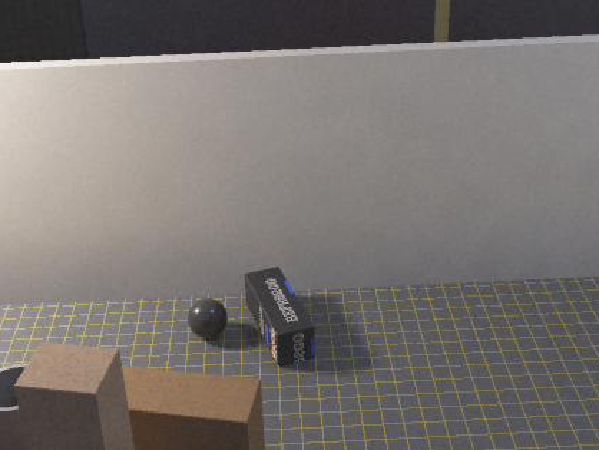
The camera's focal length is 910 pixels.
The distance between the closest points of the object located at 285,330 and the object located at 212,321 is 0.03 metres.
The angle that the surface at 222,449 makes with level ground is 90°.
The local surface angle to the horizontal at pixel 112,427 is 90°.
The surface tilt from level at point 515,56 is 90°.
